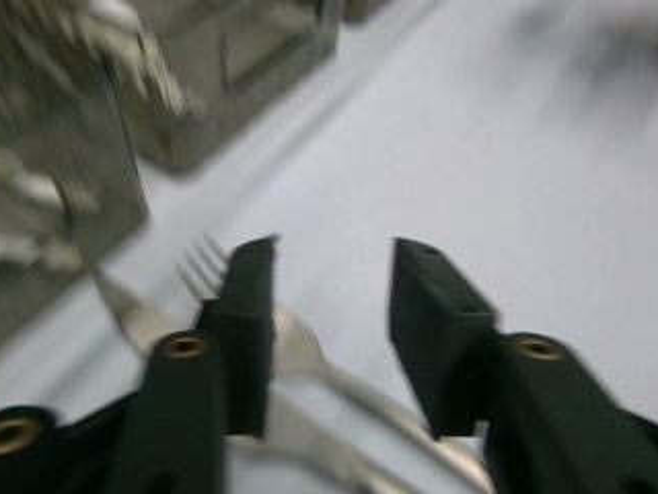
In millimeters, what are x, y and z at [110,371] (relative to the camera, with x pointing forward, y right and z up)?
(158, -81, -46)

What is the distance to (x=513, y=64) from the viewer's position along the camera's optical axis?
305 millimetres

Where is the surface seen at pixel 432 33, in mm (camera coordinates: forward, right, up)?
(317, 72, 149)

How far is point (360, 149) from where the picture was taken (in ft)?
0.791

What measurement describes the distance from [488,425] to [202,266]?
13.9cm

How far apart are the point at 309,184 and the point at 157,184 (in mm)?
74

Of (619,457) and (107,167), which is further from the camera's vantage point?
(107,167)

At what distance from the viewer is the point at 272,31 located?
287 millimetres

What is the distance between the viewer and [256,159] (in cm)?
22.8

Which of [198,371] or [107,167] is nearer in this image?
[198,371]

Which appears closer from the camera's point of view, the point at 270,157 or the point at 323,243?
the point at 323,243

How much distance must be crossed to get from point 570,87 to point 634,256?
0.430 feet

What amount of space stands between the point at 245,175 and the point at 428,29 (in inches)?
7.45

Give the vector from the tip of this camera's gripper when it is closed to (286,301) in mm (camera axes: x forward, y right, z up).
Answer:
(70, -18, -15)

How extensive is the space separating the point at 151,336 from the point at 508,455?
0.136 meters

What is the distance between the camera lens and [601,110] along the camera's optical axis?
0.286 m

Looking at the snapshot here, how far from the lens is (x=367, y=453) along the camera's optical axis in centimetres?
15.4

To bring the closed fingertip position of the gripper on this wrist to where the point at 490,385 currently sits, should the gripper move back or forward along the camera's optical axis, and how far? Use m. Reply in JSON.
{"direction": "back", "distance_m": 0.039}

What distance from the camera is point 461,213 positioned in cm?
22.4

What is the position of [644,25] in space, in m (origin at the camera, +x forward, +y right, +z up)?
(0.351, 0.235, 0.166)

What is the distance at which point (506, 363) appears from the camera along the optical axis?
0.068m

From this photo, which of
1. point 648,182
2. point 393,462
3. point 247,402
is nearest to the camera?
point 247,402

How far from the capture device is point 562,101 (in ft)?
0.939

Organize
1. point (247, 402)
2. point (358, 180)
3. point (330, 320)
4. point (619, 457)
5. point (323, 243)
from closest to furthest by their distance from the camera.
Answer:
point (619, 457)
point (247, 402)
point (330, 320)
point (323, 243)
point (358, 180)

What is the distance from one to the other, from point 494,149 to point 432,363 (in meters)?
0.201

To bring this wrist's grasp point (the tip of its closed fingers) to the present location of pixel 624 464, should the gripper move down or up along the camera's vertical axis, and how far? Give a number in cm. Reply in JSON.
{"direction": "down", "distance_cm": 1.6}

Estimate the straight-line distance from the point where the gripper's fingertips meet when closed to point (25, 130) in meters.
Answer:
0.097
